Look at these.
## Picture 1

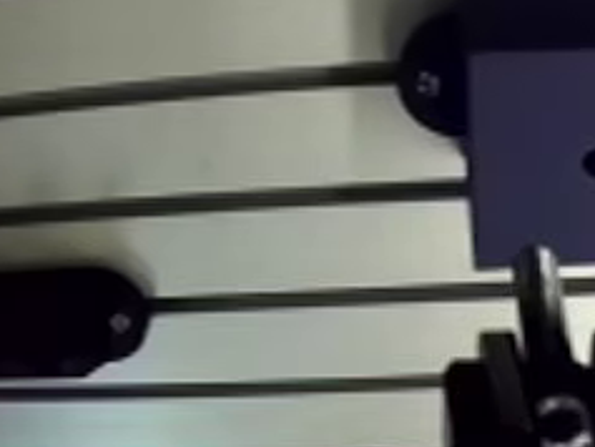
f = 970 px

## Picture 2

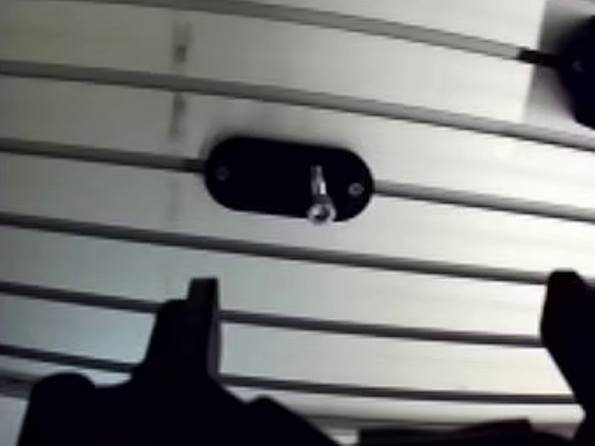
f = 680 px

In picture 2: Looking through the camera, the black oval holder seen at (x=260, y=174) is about 40.7cm away.
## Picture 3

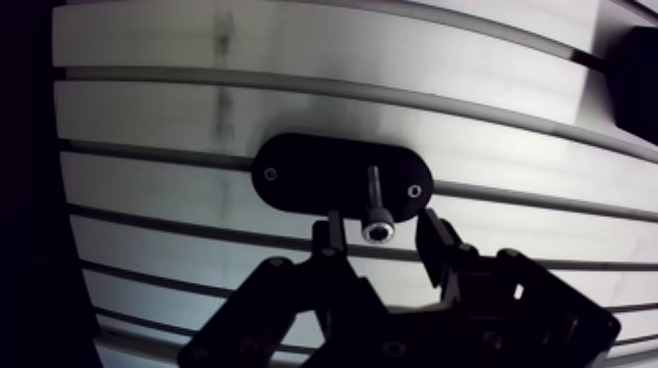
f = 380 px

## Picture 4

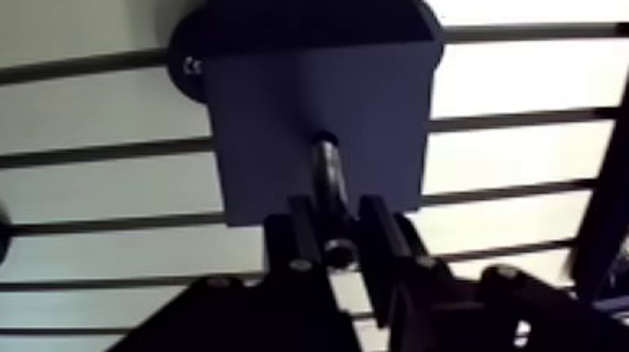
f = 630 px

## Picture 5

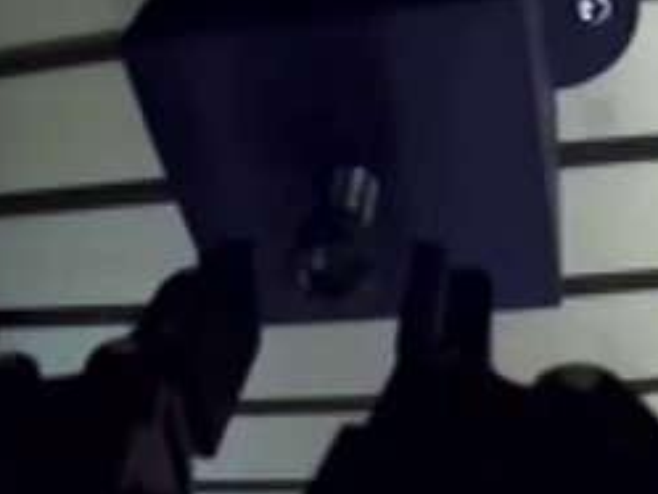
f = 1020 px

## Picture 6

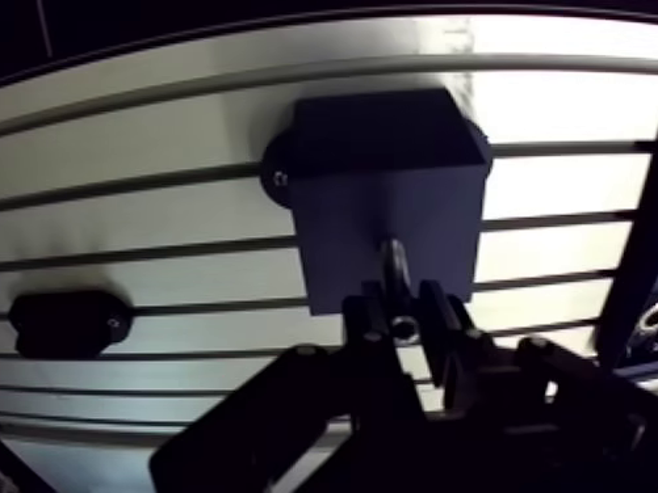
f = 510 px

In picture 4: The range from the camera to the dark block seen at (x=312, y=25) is 20.1cm.
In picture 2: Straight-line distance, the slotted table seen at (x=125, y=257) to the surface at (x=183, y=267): 3.9cm.
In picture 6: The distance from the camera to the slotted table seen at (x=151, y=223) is 28.1cm.
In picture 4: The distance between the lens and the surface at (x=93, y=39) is 25.3cm.
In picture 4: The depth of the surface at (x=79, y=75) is 26.4cm.
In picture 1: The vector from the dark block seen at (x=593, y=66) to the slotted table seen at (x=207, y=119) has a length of 15.3cm.
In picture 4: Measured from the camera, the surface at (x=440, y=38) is 26.1cm away.
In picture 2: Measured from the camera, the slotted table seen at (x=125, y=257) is 43.1cm away.
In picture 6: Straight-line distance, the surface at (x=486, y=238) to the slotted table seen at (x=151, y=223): 19.8cm.
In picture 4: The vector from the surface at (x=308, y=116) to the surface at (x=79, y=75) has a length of 12.2cm.
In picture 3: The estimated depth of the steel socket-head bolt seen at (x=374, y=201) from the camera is 18.3cm.
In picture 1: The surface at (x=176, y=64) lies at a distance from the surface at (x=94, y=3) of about 3.8cm.
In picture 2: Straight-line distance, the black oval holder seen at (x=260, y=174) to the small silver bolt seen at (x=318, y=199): 4.7cm.
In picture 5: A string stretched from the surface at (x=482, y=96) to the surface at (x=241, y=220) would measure 5.7cm.
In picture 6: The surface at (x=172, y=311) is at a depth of 33.3cm.
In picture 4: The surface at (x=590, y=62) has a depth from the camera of 28.7cm.
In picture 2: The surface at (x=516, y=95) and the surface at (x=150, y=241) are 25.7cm apart.
